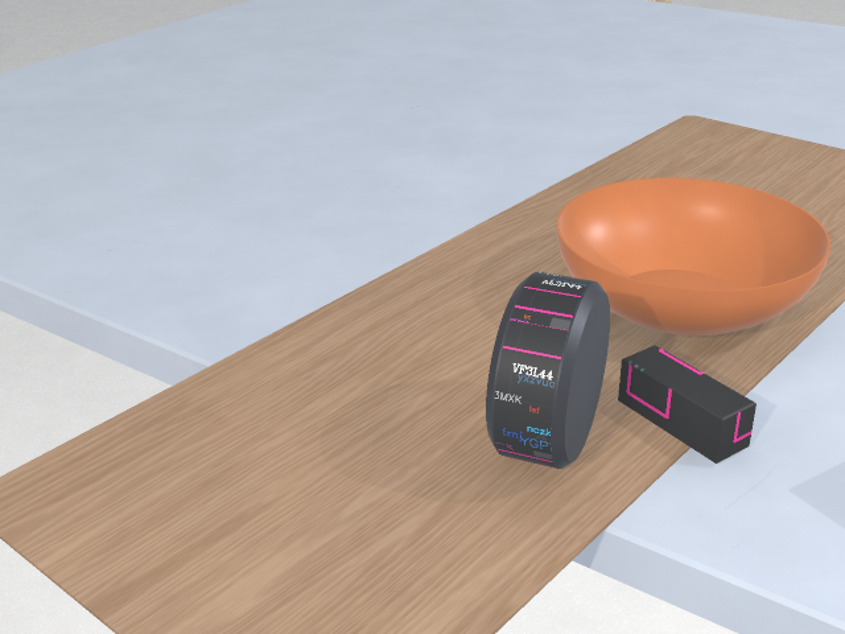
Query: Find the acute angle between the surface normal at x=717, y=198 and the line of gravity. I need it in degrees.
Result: 76 deg
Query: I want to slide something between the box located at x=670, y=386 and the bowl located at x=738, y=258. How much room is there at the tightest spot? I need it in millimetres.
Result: 21 mm
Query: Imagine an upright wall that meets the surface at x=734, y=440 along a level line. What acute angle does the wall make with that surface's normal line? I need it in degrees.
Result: 90 deg
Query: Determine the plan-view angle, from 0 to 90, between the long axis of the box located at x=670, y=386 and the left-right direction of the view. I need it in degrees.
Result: 55 deg
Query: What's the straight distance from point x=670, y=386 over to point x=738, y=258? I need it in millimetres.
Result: 171 mm
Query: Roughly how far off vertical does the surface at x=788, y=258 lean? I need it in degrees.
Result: 38 deg
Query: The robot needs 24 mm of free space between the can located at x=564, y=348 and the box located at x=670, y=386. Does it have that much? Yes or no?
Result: no
